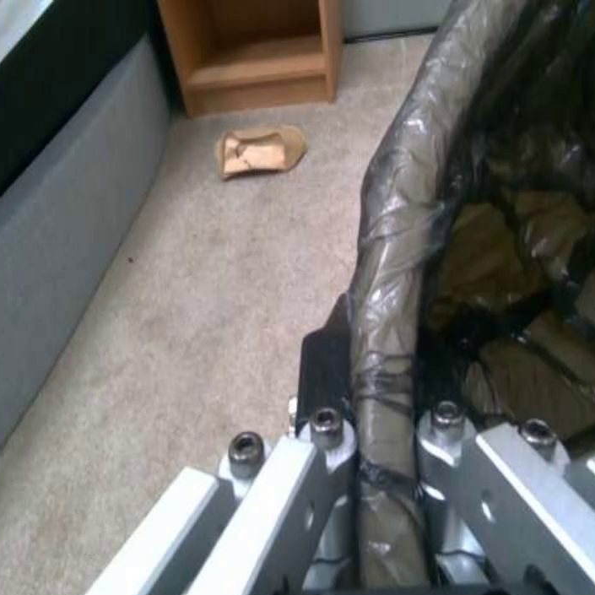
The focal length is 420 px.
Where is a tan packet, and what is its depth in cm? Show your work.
Pixel: (260, 153)
Edges: (217, 156), (305, 145)
Size in pixels = √((305 - 217)² + (156 - 145)²) = 89 px
Actual size ≈ 20.1 cm
Depth = focal length · actual size / size in pixels = 420 · 20.1 / 89 = 94.9 cm
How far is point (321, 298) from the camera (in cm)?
69.9
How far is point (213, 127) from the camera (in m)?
1.103
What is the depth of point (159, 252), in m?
0.821
